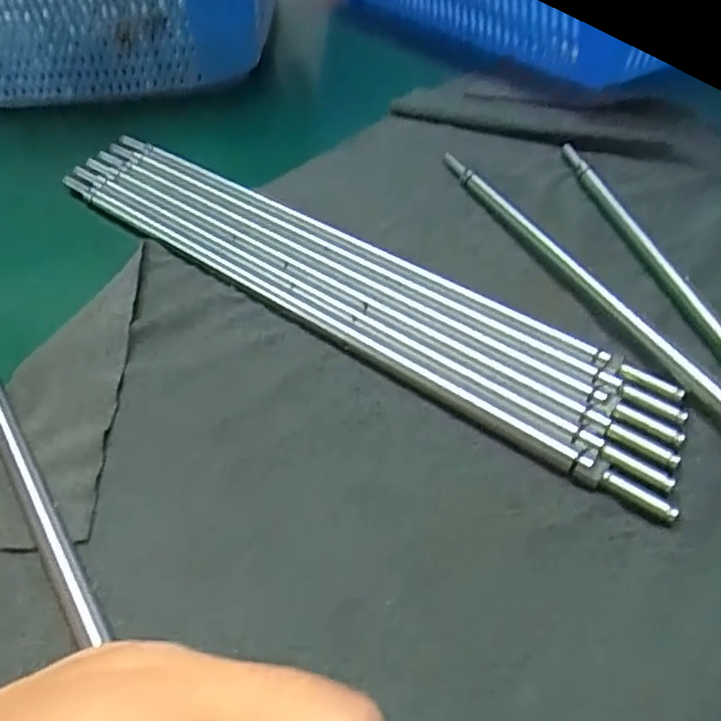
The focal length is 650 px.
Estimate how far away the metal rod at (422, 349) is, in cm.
23.0
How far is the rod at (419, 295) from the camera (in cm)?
25.1
